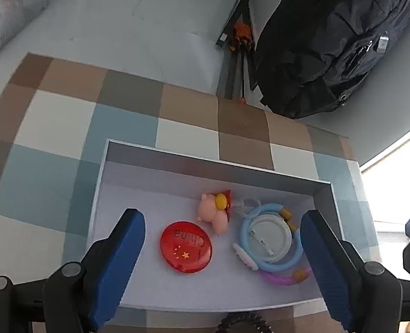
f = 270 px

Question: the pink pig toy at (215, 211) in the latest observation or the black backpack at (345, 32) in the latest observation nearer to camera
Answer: pink pig toy

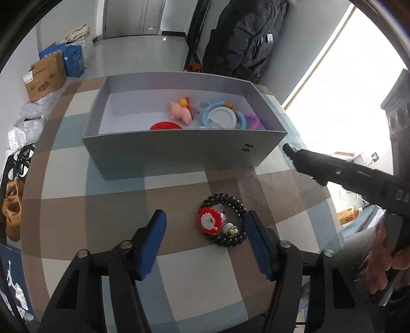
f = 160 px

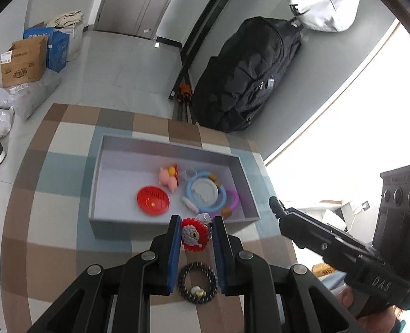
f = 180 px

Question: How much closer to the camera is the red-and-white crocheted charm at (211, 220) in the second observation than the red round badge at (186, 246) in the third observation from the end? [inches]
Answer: 3.0

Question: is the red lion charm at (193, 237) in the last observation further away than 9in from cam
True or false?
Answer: false

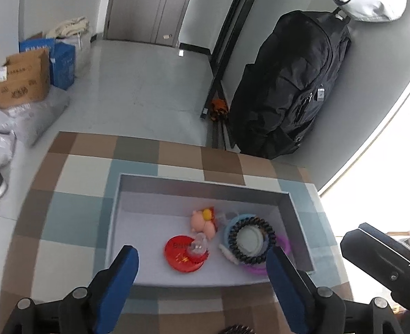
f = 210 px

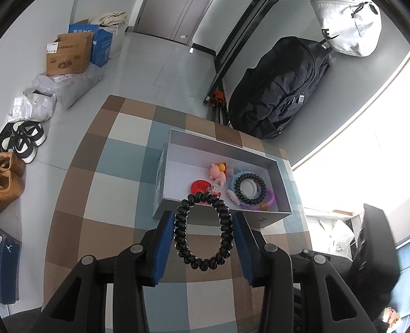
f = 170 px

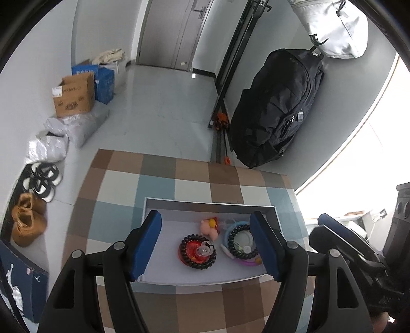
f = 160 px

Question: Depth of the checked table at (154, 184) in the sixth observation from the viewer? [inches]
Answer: 10.1

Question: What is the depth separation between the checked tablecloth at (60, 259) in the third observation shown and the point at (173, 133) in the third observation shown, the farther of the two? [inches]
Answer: 7.7

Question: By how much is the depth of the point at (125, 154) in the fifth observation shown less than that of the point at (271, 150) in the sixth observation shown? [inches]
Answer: 9.5

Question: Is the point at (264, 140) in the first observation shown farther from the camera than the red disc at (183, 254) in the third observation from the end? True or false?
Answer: true

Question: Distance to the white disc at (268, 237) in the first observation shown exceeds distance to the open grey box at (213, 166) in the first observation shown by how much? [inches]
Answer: 1.2

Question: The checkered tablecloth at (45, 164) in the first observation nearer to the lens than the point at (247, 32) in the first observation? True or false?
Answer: true

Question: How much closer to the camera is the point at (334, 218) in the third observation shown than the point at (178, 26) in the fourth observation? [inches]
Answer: 32.2

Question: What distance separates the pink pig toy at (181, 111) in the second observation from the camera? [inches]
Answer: 7.0

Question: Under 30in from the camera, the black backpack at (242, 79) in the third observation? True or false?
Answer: true

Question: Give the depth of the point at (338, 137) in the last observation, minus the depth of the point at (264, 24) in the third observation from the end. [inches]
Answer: -21.8

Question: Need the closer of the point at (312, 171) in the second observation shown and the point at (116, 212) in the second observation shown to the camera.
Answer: point at (312, 171) in the second observation shown

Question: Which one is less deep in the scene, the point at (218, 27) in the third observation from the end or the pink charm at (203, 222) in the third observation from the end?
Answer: pink charm at (203, 222) in the third observation from the end

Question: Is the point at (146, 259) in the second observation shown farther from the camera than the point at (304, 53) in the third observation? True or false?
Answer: false

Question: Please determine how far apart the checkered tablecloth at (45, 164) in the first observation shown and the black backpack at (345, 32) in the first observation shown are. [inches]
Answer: 17.9

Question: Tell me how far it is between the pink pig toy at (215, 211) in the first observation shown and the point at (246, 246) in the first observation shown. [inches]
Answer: 1.6

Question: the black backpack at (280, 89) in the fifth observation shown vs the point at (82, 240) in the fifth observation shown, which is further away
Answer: black backpack at (280, 89) in the fifth observation shown

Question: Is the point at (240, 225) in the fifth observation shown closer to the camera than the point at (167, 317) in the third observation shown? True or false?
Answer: true

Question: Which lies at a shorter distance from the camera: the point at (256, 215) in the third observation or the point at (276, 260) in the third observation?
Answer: point at (256, 215) in the third observation

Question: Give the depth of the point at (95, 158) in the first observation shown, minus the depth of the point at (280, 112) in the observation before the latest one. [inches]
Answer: -10.9

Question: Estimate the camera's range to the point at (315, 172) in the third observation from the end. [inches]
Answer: 19.2

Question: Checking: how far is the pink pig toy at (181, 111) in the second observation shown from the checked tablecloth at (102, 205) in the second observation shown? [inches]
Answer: 5.3

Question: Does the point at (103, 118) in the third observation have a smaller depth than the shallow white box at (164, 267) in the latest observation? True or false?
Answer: false

